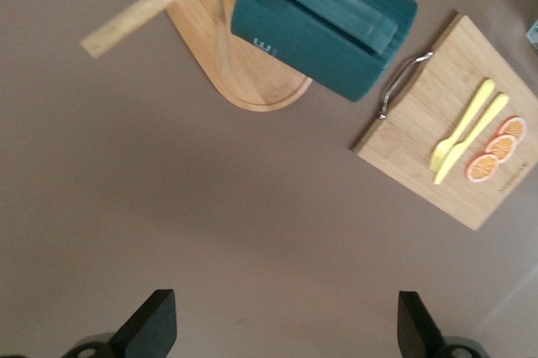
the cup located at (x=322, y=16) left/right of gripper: Right
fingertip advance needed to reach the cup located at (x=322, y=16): 43 mm
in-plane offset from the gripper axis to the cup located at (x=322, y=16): 16 mm to the right, 139 mm up
